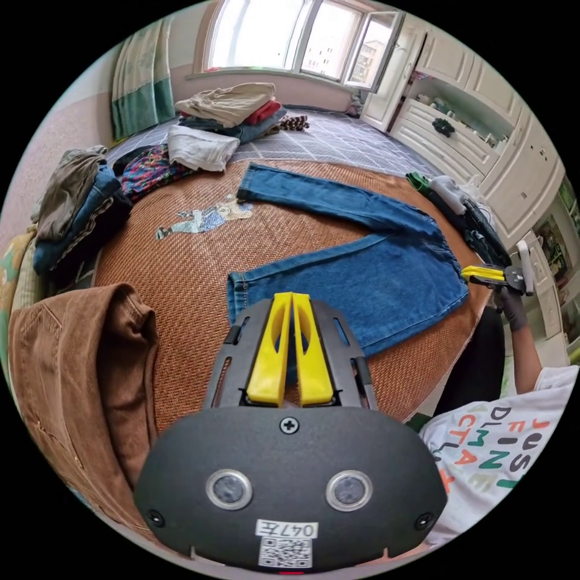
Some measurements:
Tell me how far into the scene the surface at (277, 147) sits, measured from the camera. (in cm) It's about 81.9 centimetres away.
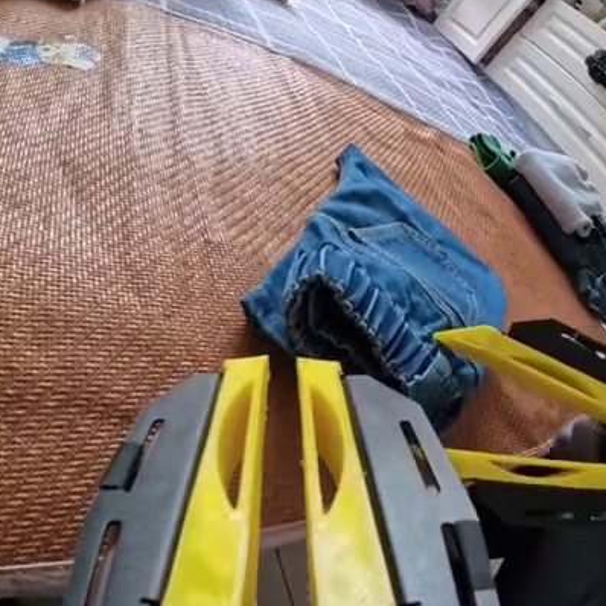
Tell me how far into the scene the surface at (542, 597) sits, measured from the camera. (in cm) It's about 60.9 centimetres away.
